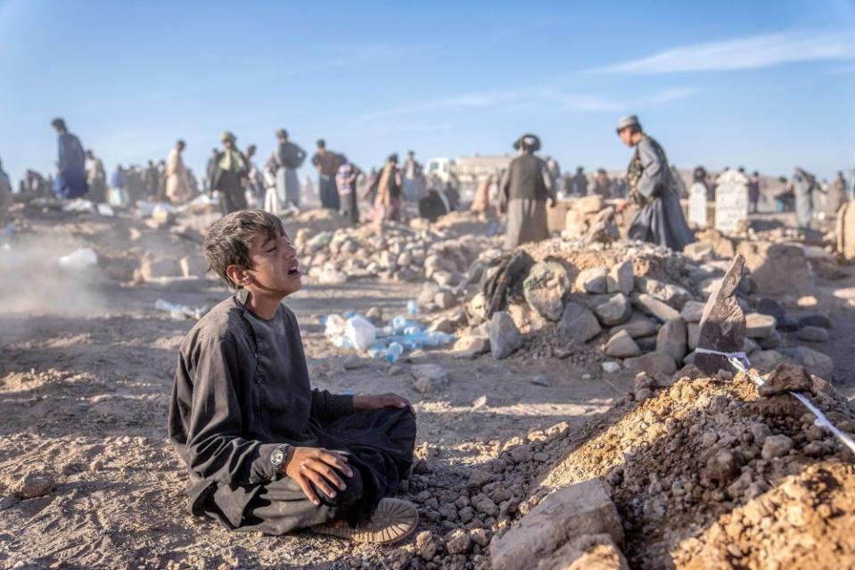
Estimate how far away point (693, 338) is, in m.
5.086
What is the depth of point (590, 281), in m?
5.766
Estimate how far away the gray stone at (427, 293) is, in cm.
769.9
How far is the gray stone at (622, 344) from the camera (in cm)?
523.8
